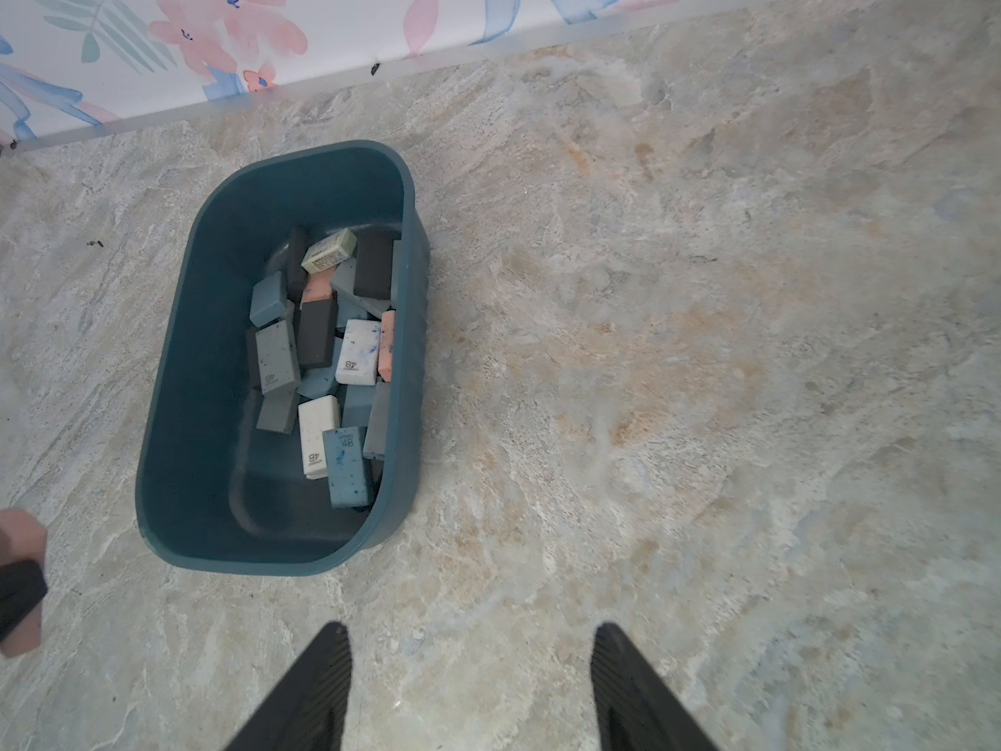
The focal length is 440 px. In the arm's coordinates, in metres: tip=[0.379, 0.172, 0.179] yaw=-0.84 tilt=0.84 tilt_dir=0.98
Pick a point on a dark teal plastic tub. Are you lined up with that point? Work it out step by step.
Dark teal plastic tub: pixel (232, 512)
Going straight down, the gripper lands at: (554, 599)
Offset right in the image ≈ -0.211 m
Offset up in the image ≈ 0.047 m
Image right, in the arm's axes = (cos(yaw), sin(yaw)) = (cos(-0.84), sin(-0.84)) = (0.667, -0.745)
Image up, in the arm's axes = (-sin(yaw), cos(yaw)) = (0.745, 0.667)
Move = offset right * image right + offset up * image up = -0.211 * (0.667, -0.745) + 0.047 * (0.745, 0.667) = (-0.106, 0.189) m
New position = tip + move = (0.379, 0.172) + (-0.106, 0.189) = (0.273, 0.361) m
Length of the move = sqrt((-0.106)^2 + 0.189^2) = 0.217 m
Lined up (within 0.02 m)? 0.217 >= 0.02, so no
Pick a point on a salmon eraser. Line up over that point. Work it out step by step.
Salmon eraser: pixel (12, 529)
Going straight down, the gripper lands at: (554, 599)
Offset right in the image ≈ -0.171 m
Offset up in the image ≈ 0.026 m
Image right, in the arm's axes = (cos(yaw), sin(yaw)) = (cos(-0.84), sin(-0.84)) = (0.667, -0.745)
Image up, in the arm's axes = (-sin(yaw), cos(yaw)) = (0.745, 0.667)
Move = offset right * image right + offset up * image up = -0.171 * (0.667, -0.745) + 0.026 * (0.745, 0.667) = (-0.095, 0.145) m
New position = tip + move = (0.379, 0.172) + (-0.095, 0.145) = (0.284, 0.317) m
Length of the move = sqrt((-0.095)^2 + 0.145^2) = 0.173 m
Lined up already (within 0.02 m)? 0.173 >= 0.02, so no
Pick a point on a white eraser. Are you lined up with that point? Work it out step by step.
White eraser: pixel (359, 358)
Going straight down, the gripper lands at: (554, 599)
Offset right in the image ≈ -0.116 m
Offset up in the image ≈ 0.135 m
Image right, in the arm's axes = (cos(yaw), sin(yaw)) = (cos(-0.84), sin(-0.84)) = (0.667, -0.745)
Image up, in the arm's axes = (-sin(yaw), cos(yaw)) = (0.745, 0.667)
Move = offset right * image right + offset up * image up = -0.116 * (0.667, -0.745) + 0.135 * (0.745, 0.667) = (0.023, 0.176) m
New position = tip + move = (0.379, 0.172) + (0.023, 0.176) = (0.402, 0.348) m
Length of the move = sqrt(0.023^2 + 0.176^2) = 0.177 m
Lined up (within 0.02 m)? 0.177 >= 0.02, so no
